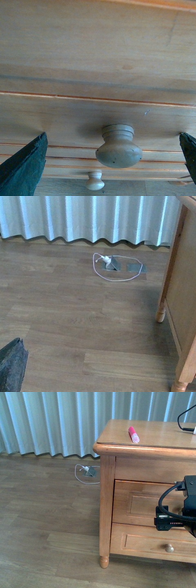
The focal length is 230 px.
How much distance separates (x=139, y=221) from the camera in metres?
1.701

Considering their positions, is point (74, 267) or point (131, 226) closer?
point (74, 267)

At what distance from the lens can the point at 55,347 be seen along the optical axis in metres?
0.859

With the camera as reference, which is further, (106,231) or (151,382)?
(106,231)

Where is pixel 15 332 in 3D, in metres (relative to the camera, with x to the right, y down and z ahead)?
(-0.335, 0.155, 0.924)

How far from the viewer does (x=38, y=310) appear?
3.455 ft

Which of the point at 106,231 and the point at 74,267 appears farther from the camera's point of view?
the point at 106,231

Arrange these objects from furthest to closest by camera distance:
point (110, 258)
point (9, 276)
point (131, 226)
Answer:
point (131, 226)
point (110, 258)
point (9, 276)

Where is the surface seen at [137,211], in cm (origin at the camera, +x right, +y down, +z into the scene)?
(28.1, -59.0, 166.9)

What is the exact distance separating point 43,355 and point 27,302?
14.67 inches

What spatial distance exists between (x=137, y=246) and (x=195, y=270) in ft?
4.326

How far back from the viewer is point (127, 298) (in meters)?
1.170

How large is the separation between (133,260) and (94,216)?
422mm

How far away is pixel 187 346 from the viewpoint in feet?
1.860

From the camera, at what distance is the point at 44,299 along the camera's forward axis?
113.6cm

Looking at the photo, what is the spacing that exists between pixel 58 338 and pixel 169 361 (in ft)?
1.394

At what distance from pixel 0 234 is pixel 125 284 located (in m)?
1.223

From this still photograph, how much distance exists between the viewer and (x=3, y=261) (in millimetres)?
1514

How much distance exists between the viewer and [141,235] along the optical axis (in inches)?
70.50

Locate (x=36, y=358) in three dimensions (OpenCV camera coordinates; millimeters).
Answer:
(-219, 231, 805)

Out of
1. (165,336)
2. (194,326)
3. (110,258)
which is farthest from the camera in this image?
(110,258)

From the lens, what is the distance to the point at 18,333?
3.011 ft

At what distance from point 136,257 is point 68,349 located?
3.299 ft
